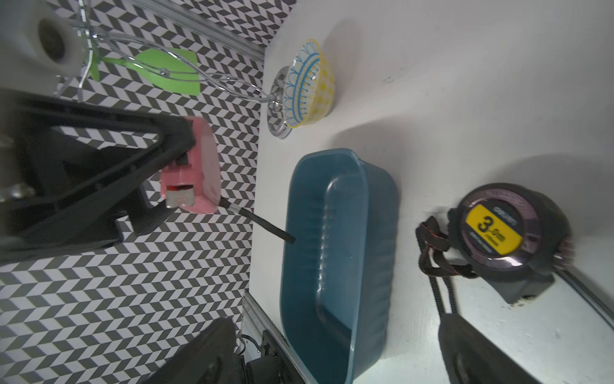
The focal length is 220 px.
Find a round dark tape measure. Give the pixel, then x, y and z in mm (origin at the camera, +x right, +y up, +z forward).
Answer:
[508,229], at (113, -17, 127)

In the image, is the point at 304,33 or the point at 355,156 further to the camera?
the point at 304,33

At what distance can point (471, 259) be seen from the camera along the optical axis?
14.3 centimetres

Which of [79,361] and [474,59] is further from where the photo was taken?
[79,361]

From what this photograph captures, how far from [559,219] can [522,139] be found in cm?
6.5

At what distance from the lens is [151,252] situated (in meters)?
0.538

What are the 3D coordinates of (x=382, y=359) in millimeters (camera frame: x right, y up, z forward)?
(71, -166, 237)

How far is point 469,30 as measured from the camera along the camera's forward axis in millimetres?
187

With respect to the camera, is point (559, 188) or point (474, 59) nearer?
point (559, 188)

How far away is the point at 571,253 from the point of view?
0.363 ft

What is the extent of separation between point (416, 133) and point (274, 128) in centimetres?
34.4

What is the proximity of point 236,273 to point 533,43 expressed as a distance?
724 millimetres

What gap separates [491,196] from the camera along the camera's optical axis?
13.8 cm

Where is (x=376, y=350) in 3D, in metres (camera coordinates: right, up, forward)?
(0.060, -0.146, 0.221)

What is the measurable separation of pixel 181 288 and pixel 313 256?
0.463 m

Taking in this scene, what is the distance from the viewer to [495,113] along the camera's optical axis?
167mm

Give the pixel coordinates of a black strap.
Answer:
[262,222]

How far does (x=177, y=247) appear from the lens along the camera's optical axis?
0.568 m

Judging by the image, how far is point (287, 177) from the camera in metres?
0.447
